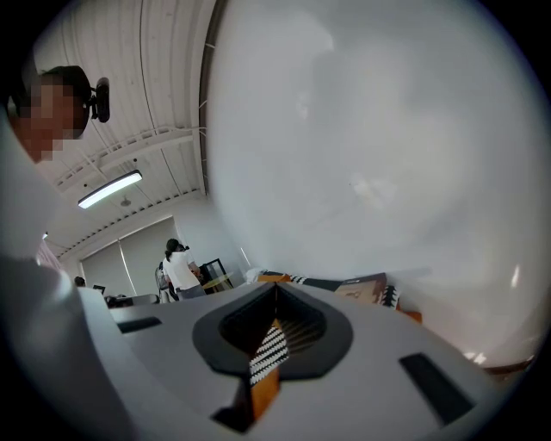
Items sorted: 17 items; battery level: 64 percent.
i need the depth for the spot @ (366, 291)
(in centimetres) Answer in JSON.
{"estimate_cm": 30}
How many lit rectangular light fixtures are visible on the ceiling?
One light fixture.
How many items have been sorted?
17 items.
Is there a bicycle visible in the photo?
No, there is no bicycle visible in the photo.
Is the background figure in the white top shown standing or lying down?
The figure in the white top is standing.
